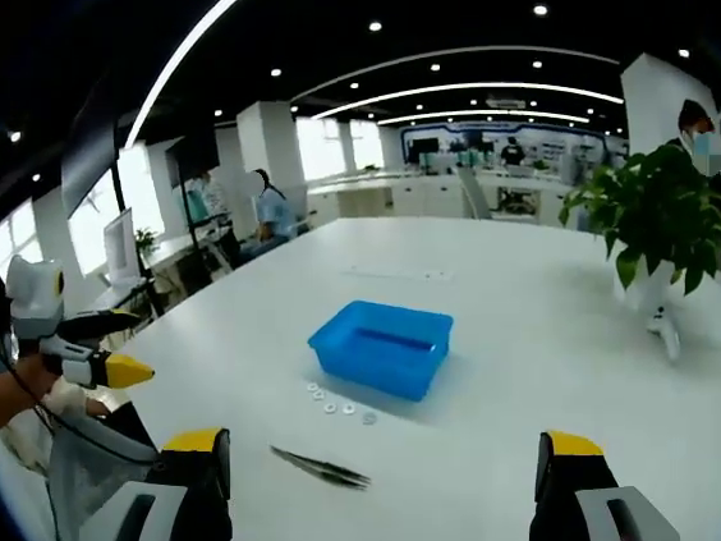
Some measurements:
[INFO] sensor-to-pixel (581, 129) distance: 347.3 cm.
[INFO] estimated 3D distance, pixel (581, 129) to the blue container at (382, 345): 607.8 cm.
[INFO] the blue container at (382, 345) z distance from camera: 39.1 cm.
